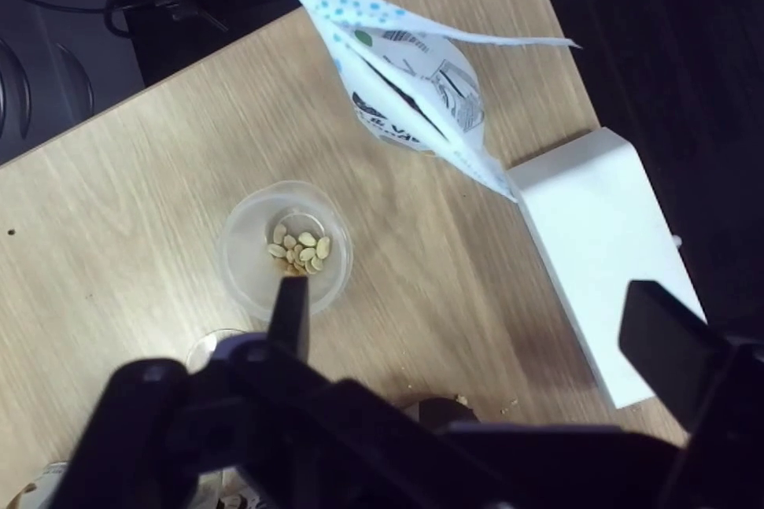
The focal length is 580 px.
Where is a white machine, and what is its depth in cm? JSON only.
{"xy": [602, 258], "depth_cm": 38.0}
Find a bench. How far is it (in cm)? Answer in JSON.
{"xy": [95, 212], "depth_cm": 46.6}
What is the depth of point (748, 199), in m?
1.143
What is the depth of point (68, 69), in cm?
82.5
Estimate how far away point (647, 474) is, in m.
0.086
